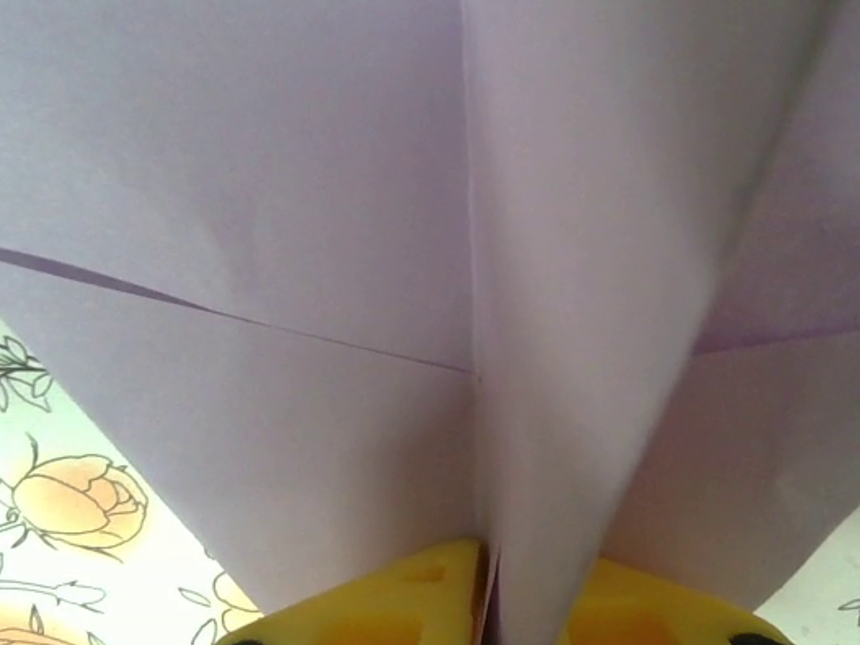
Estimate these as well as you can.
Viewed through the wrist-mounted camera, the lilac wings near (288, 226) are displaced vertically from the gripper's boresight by five centimetres up.
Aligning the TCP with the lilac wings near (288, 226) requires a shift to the left.
